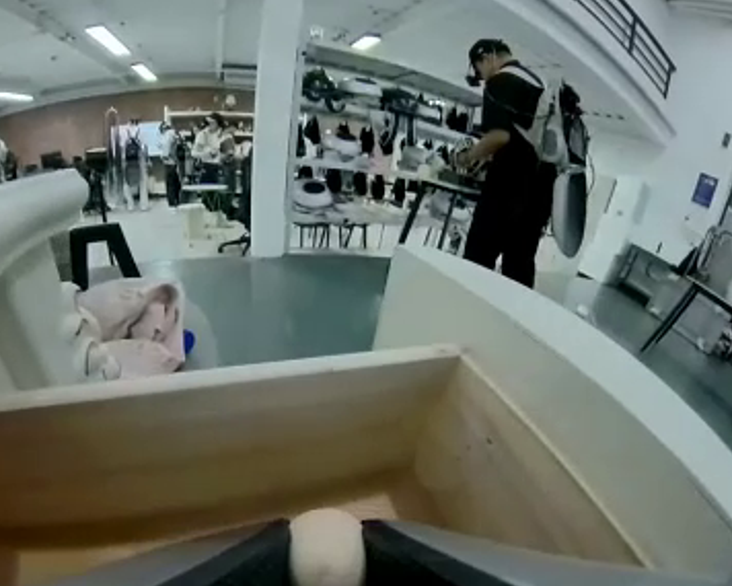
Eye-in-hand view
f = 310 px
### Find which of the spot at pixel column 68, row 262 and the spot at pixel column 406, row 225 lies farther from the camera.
It's the spot at pixel column 406, row 225.

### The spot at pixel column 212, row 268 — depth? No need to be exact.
7 feet.

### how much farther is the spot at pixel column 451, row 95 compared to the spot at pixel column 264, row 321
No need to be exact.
My estimate is 5 feet.

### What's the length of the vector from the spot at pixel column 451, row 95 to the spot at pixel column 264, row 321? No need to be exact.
approx 9 feet

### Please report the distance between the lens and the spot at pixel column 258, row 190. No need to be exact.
About 7 feet.

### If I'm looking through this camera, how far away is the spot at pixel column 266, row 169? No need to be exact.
The spot at pixel column 266, row 169 sits about 7 feet away.

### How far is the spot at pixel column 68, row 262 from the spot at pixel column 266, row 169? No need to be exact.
Somewhere around 6 feet.

